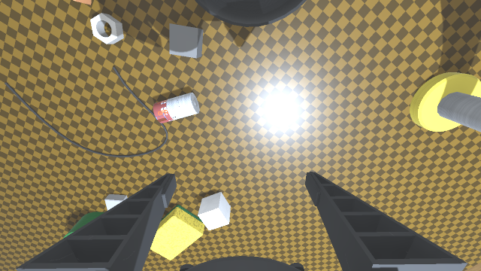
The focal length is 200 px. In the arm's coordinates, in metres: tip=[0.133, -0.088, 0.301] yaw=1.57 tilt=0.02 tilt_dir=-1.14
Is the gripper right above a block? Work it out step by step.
Block: pixel (186, 41)
Spot straight below the gripper: (242, 99)
Offset right in the picture ≈ -0.071 m
Offset up in the picture ≈ 0.086 m
Picture right, in the arm's axes = (cos(yaw), sin(yaw)) = (cos(1.57), sin(1.57)) = (0.001, 1.000)
Picture up, in the arm's axes = (-sin(yaw), cos(yaw)) = (-1.000, 0.001)
Move = offset right × picture right + offset up × picture up = -0.071 × (0.001, 1.000) + 0.086 × (-1.000, 0.001) = (-0.086, -0.071) m
New position = tip + move = (0.133, -0.088) + (-0.086, -0.071) = (0.047, -0.159) m
Distance to move = √((-0.086)² + (-0.071)²) = 0.112 m
Lined up (within 0.02 m)? 0.112 ≥ 0.02, so no
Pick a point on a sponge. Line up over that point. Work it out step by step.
Sponge: pixel (176, 232)
Spot straight below the gripper: (242, 99)
Offset right in the picture ≈ -0.133 m
Offset up in the picture ≈ -0.264 m
Picture right, in the arm's axes = (cos(yaw), sin(yaw)) = (cos(1.57), sin(1.57)) = (0.001, 1.000)
Picture up, in the arm's axes = (-sin(yaw), cos(yaw)) = (-1.000, 0.001)
Move = offset right × picture right + offset up × picture up = -0.133 × (0.001, 1.000) + (-0.264) × (-1.000, 0.001) = (0.264, -0.133) m
New position = tip + move = (0.133, -0.088) + (0.264, -0.133) = (0.397, -0.221) m
Distance to move = √(0.264² + (-0.133)²) = 0.296 m
Lined up already (within 0.02 m)? 0.296 ≥ 0.02, so no
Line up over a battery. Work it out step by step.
Battery: pixel (176, 108)
Spot straight below the gripper: (242, 99)
Offset right in the picture ≈ -0.098 m
Offset up in the picture ≈ -0.003 m
Picture right, in the arm's axes = (cos(yaw), sin(yaw)) = (cos(1.57), sin(1.57)) = (0.001, 1.000)
Picture up, in the arm's axes = (-sin(yaw), cos(yaw)) = (-1.000, 0.001)
Move = offset right × picture right + offset up × picture up = -0.098 × (0.001, 1.000) + (-0.003) × (-1.000, 0.001) = (0.003, -0.098) m
New position = tip + move = (0.133, -0.088) + (0.003, -0.098) = (0.136, -0.186) m
Distance to move = √(0.003² + (-0.098)²) = 0.098 m
Lined up already (within 0.02 m)? 0.098 ≥ 0.02, so no
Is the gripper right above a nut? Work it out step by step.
Nut: pixel (101, 31)
Spot straight below the gripper: (242, 99)
Offset right in the picture ≈ -0.194 m
Offset up in the picture ≈ 0.099 m
Picture right, in the arm's axes = (cos(yaw), sin(yaw)) = (cos(1.57), sin(1.57)) = (0.001, 1.000)
Picture up, in the arm's axes = (-sin(yaw), cos(yaw)) = (-1.000, 0.001)
Move = offset right × picture right + offset up × picture up = -0.194 × (0.001, 1.000) + 0.099 × (-1.000, 0.001) = (-0.099, -0.194) m
New position = tip + move = (0.133, -0.088) + (-0.099, -0.194) = (0.034, -0.282) m
Distance to move = √((-0.099)² + (-0.194)²) = 0.218 m
Lined up (within 0.02 m)? 0.218 ≥ 0.02, so no
